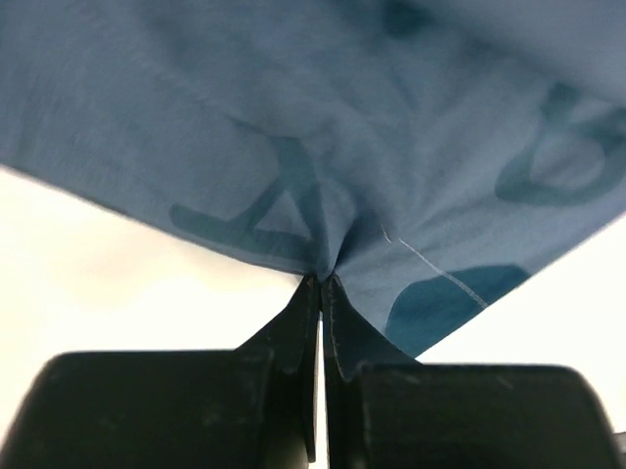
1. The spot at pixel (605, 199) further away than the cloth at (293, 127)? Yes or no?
Yes.
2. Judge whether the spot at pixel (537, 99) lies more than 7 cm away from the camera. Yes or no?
Yes.
